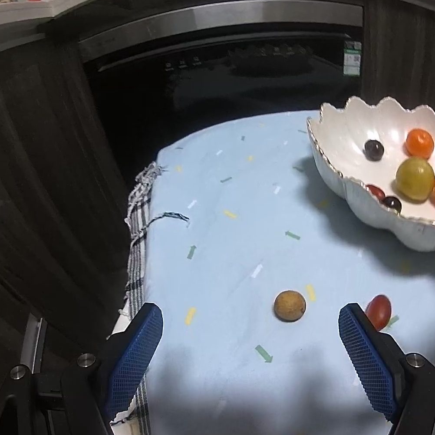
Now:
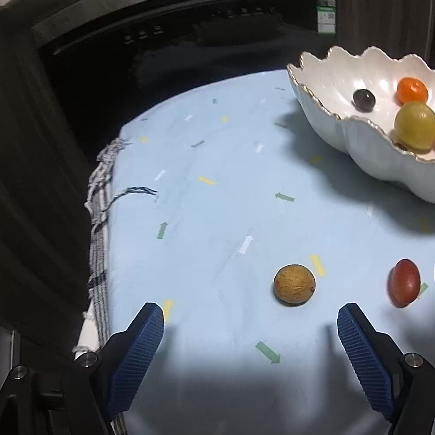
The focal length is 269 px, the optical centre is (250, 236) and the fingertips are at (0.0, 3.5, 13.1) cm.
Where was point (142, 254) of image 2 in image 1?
[173, 269]
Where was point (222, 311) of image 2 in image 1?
[232, 320]
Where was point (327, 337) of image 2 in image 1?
[311, 347]
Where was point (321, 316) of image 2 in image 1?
[308, 331]
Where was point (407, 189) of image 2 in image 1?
[395, 237]
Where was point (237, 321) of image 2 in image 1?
[242, 328]
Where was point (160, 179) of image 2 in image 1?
[192, 208]
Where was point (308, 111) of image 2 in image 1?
[319, 165]
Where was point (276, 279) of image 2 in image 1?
[276, 300]
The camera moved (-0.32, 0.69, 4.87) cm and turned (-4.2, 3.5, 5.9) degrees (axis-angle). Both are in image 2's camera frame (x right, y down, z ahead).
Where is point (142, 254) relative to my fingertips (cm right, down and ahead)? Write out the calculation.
Match in image 1: (173, 269)
Lens distortion: too large to triangulate
Depth by eye: about 17.4 cm
Right of the camera: about -7.4 cm
Down from the camera: about 1.2 cm
Offset = (right, down, depth) - fingertips = (-7.4, 1.2, 17.4) - (0.0, 3.5, 13.1) = (-7.4, -2.3, 4.3) cm
Between the fingers? no
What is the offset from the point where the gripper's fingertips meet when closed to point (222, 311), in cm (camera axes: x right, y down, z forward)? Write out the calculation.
Match in image 1: (232, 320)
Lens distortion: too large to triangulate
Depth by eye: about 14.7 cm
Right of the camera = (x - centre x) * depth / focal length = (222 - 250) * 14.7 / 269 = -1.5 cm
Down from the camera = (y - centre y) * depth / focal length = (311 - 236) * 14.7 / 269 = 4.1 cm
Offset = (right, down, depth) - fingertips = (-1.5, 4.1, 14.7) - (0.0, 3.5, 13.1) = (-1.5, 0.6, 1.6) cm
Between the fingers? maybe
